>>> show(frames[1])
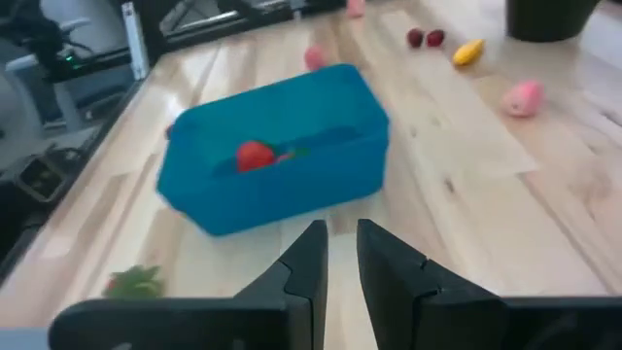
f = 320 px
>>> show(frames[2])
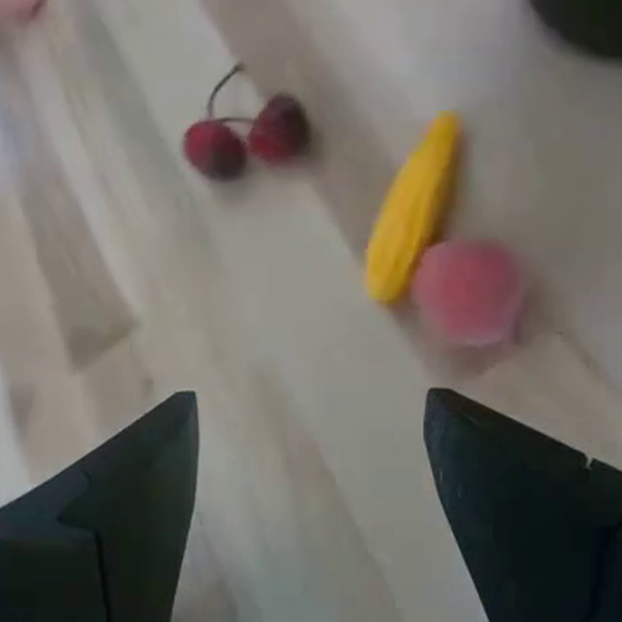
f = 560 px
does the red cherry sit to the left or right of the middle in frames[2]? left
